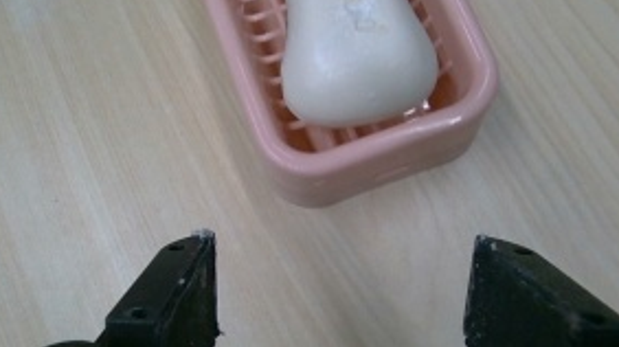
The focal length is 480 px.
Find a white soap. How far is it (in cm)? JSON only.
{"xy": [358, 69], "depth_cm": 14.5}
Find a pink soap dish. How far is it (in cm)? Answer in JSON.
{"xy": [325, 163], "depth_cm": 15.5}
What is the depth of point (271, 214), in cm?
18.6
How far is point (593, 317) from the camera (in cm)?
6.9
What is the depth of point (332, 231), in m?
0.183
